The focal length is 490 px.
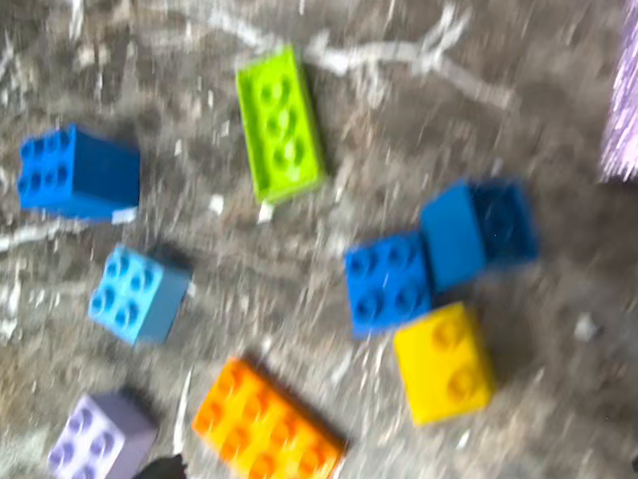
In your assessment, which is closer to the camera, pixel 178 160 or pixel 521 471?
pixel 521 471

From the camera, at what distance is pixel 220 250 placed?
25.2 cm

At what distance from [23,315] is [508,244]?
26.5 cm

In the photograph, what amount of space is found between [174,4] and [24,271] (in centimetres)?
16.4

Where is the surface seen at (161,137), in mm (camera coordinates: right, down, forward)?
(-82, -53, 280)

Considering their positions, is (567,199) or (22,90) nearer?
(567,199)

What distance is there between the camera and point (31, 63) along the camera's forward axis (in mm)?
337

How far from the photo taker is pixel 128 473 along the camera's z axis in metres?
0.249

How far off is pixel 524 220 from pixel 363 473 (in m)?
0.115

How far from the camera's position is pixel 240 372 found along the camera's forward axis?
0.226m

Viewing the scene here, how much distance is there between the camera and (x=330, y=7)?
24.4 cm

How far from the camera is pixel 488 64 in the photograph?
0.663ft

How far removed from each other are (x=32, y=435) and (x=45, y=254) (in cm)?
8.7

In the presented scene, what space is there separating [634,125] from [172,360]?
0.223m

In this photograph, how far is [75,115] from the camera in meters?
0.312

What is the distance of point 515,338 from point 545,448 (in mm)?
38

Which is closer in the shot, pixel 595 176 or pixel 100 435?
pixel 595 176

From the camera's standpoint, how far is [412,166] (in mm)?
212

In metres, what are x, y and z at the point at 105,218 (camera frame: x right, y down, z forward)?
(-0.111, -0.012, 0.287)

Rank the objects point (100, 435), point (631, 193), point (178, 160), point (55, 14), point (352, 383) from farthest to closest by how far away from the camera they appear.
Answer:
point (55, 14)
point (178, 160)
point (100, 435)
point (352, 383)
point (631, 193)

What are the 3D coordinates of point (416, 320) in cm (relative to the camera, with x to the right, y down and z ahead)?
(3.8, 2.8, 18.3)

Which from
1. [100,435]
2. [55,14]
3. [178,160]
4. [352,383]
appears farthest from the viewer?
[55,14]

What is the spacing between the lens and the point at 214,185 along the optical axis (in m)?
0.259
